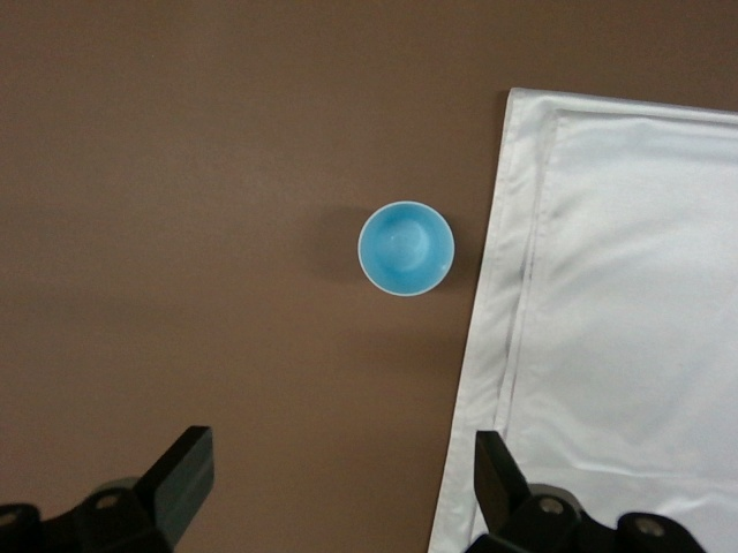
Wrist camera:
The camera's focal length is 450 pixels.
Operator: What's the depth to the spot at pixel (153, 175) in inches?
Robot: around 17.3 inches
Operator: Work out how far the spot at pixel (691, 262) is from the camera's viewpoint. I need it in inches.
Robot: around 17.0 inches
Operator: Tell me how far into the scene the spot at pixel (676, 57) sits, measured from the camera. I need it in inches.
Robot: around 16.3 inches
